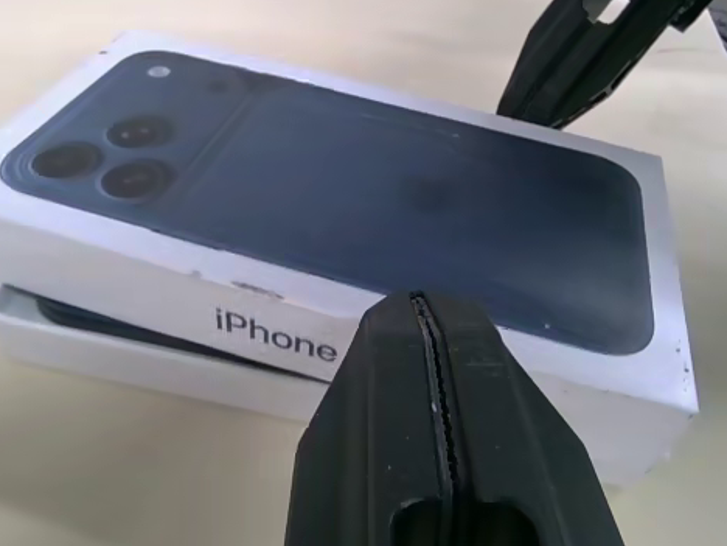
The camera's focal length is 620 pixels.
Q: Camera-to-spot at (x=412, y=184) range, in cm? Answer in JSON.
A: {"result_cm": 15}
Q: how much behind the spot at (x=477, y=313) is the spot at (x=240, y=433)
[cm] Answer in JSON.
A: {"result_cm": 7}
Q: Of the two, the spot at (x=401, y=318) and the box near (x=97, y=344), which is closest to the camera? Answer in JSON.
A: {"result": "spot at (x=401, y=318)"}
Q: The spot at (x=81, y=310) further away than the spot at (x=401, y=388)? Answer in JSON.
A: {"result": true}
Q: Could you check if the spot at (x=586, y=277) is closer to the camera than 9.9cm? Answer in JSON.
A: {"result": false}
